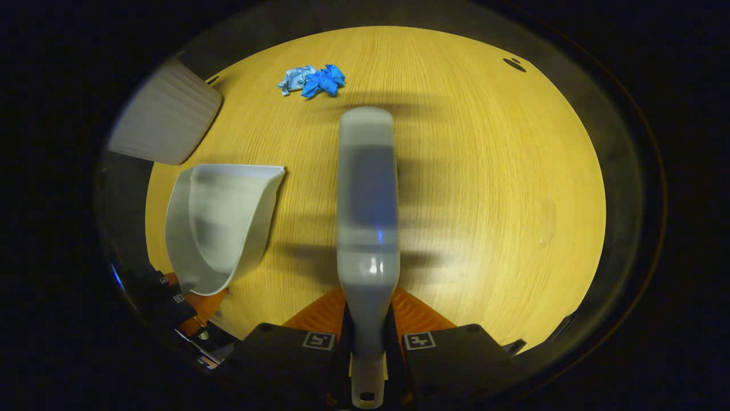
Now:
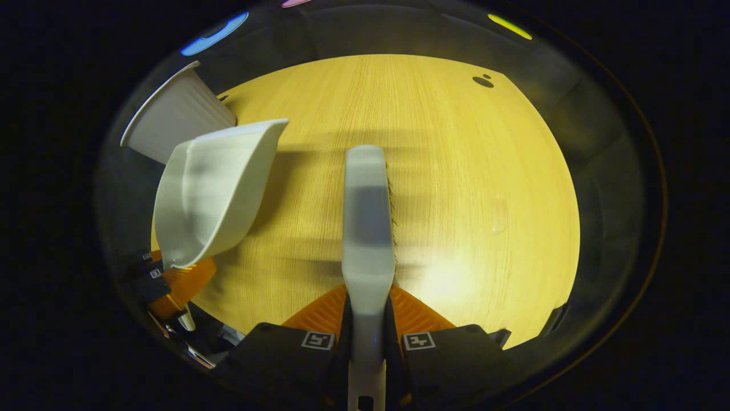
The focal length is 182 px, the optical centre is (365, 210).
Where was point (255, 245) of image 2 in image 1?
hidden
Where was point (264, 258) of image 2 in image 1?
hidden
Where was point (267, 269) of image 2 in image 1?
hidden
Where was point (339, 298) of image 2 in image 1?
on the gripper
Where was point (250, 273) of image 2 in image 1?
hidden
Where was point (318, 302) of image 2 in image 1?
on the gripper
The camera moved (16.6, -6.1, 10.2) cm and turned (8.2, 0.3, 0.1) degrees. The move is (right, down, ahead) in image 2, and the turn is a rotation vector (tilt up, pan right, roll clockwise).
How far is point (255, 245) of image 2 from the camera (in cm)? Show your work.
Match in image 1: hidden, so can't triangulate
Depth ≈ 20.2 cm
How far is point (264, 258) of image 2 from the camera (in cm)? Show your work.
Match in image 1: hidden, so can't triangulate
Depth ≈ 19.7 cm
